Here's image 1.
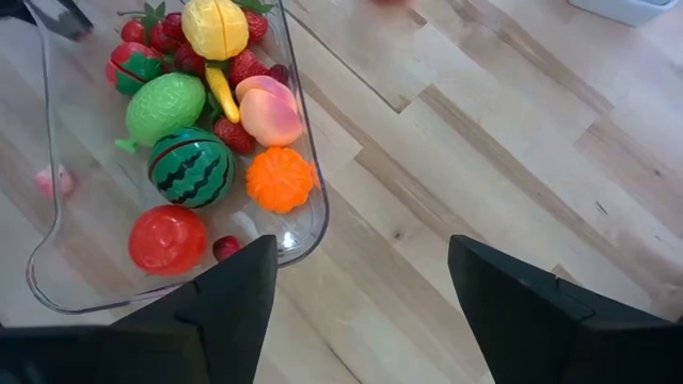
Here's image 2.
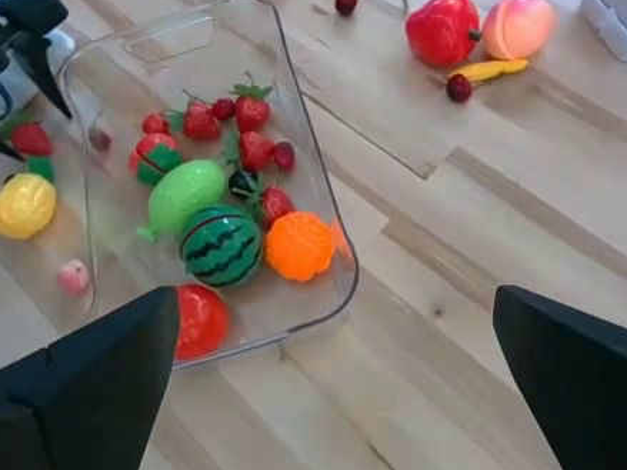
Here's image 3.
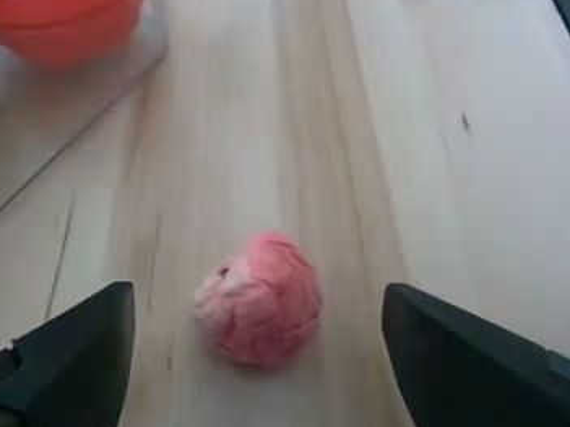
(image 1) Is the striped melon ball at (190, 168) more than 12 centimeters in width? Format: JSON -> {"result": false}
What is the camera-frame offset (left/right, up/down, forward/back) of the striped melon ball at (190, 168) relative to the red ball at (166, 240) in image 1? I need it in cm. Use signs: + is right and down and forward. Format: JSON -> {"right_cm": 2.0, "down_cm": -5.2, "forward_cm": -0.7}
